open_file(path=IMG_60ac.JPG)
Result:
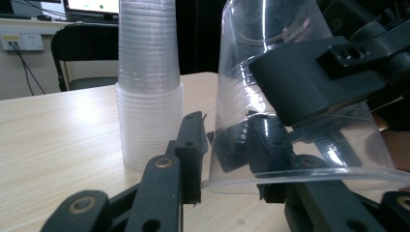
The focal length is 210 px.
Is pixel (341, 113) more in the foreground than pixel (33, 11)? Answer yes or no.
yes
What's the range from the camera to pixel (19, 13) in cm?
119
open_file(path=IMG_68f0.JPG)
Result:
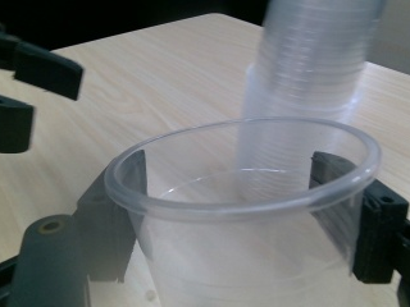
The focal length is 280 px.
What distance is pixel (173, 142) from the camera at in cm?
14
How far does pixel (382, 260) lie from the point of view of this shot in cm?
8
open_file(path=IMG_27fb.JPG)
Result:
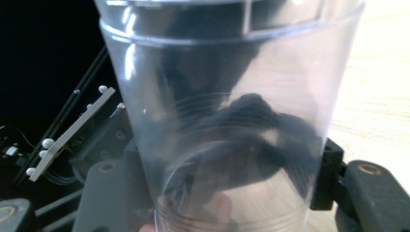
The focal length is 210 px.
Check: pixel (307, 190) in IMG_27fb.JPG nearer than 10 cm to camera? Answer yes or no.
yes
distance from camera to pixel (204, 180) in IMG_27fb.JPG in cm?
6
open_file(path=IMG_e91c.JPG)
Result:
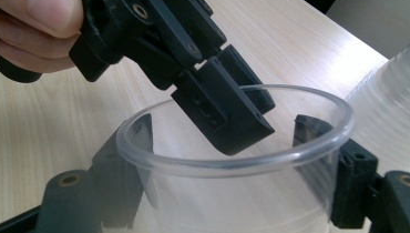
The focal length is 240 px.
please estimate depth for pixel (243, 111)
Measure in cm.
8
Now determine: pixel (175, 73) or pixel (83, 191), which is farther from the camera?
pixel (175, 73)
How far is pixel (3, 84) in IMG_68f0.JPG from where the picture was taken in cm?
35
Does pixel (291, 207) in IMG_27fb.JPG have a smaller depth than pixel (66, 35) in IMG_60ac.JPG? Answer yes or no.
yes
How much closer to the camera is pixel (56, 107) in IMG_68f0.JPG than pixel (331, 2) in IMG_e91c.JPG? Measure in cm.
95
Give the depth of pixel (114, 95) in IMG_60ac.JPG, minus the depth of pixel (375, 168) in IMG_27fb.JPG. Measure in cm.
39
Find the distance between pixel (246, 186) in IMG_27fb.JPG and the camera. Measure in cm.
7
